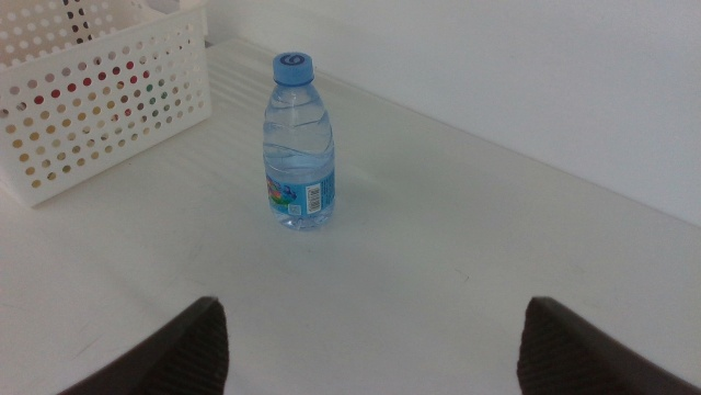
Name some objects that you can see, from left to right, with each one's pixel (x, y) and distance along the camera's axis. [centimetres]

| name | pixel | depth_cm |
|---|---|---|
| white plastic basket | [87, 87] | 48.1 |
| clear plastic water bottle | [298, 138] | 41.2 |

